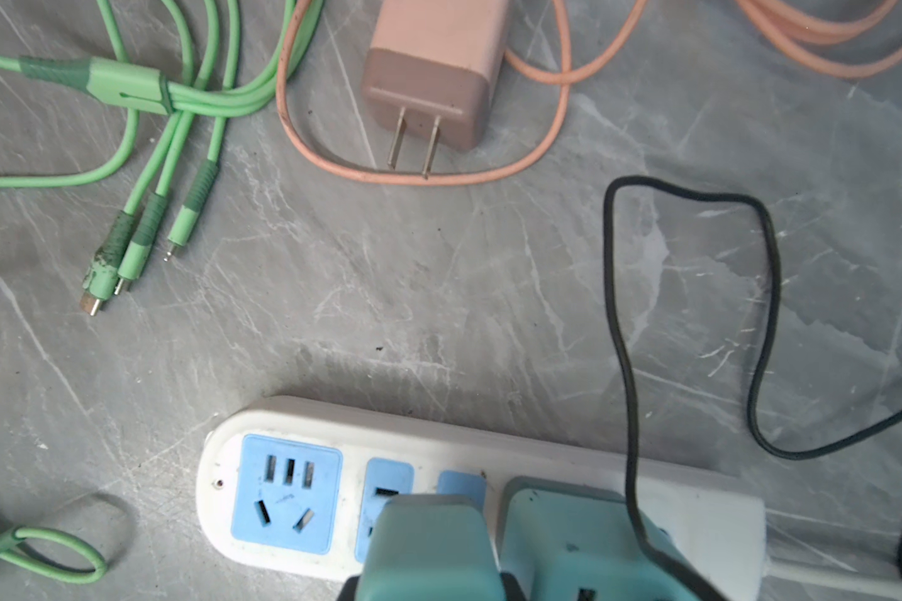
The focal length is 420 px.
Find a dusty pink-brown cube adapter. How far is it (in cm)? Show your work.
Location: (436, 51)
Edge pixels: (365, 62), (493, 87)
Apparent span = √((493 - 365)² + (87 - 62)²) = 130 px
Real span ≈ 4.2 cm
Distance = focal length · real span / apparent span = 420 · 4.2 / 130 = 13.6 cm
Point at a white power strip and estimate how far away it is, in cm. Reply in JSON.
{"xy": [700, 504], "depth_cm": 13.9}
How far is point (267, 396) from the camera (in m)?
0.169
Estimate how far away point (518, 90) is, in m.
0.162
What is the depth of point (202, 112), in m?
0.154
